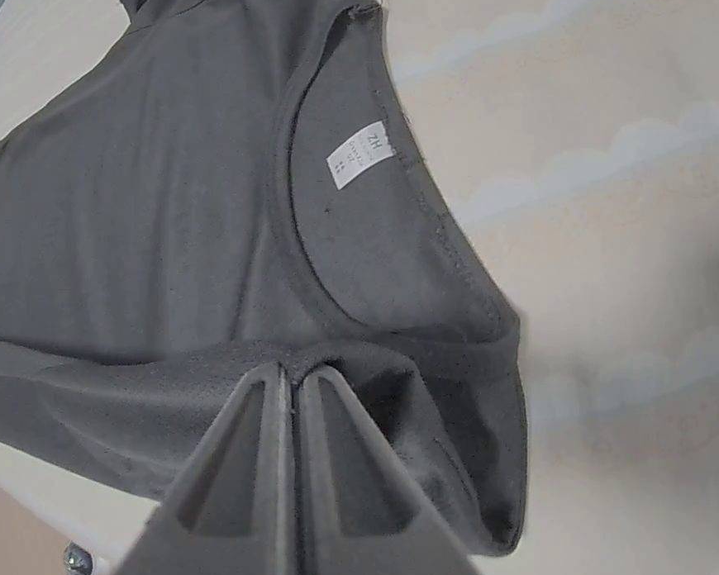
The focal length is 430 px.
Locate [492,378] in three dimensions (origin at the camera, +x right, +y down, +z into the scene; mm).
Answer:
(44, 31, 146)

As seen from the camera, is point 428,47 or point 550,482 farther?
point 428,47

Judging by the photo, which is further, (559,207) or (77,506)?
(77,506)

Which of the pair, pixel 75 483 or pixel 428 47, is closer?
pixel 428 47

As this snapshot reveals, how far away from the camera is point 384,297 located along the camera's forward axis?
174 mm

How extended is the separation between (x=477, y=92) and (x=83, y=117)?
12.62 inches

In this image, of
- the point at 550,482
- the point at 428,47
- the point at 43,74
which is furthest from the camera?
the point at 43,74

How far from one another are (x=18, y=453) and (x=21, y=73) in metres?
0.509

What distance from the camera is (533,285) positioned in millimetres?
157

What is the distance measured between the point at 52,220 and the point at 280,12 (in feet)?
0.789

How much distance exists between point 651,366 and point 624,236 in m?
0.045

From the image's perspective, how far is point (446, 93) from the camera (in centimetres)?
18.1

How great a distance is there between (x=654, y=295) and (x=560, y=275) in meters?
0.033

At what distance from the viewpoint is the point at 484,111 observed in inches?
6.82

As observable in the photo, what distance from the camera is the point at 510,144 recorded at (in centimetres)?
16.7

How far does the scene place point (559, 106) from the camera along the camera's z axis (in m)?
0.160

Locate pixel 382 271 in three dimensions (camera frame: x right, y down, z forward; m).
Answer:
(0.009, -0.006, 0.176)

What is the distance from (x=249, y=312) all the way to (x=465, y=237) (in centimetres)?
9.9

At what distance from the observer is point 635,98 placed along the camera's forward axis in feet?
0.483

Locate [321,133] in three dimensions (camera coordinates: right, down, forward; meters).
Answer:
(-0.017, -0.074, 0.200)

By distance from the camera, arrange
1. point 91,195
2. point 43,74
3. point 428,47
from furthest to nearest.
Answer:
point 43,74
point 91,195
point 428,47

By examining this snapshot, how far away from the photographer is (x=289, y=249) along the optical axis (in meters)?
0.194

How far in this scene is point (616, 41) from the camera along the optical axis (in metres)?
0.152
